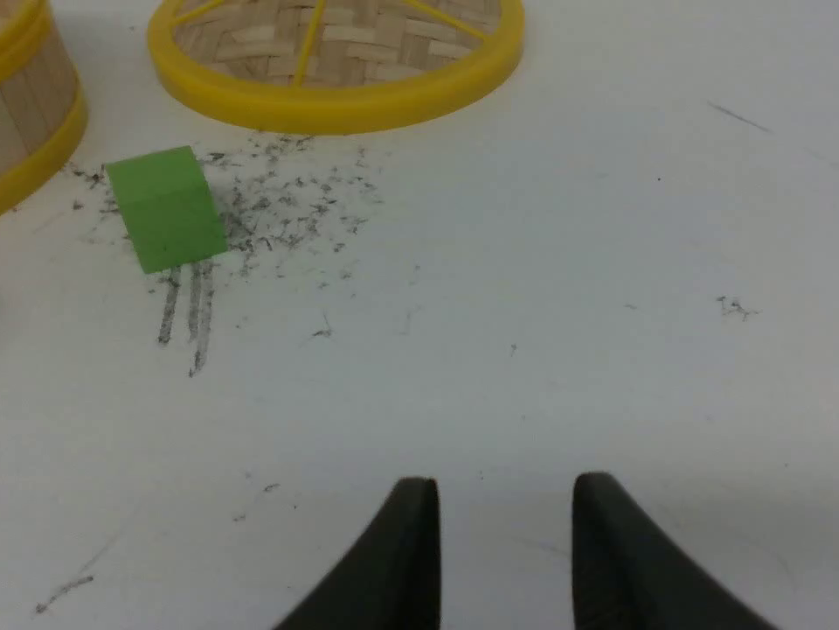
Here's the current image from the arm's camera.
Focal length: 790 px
Compared with the left side of the image, does the right side show less or more of the green cube seen at [167, 207]? less
If the woven lid seen at [333, 108] were exchanged with the green cube seen at [167, 207], would the woven lid seen at [333, 108] have to travel rightward in the camera's view? no
Sliding a ruler held flat across the picture from its bottom edge upward, which of the green cube seen at [167, 207] or the woven lid seen at [333, 108] does the ruler reach first? the green cube
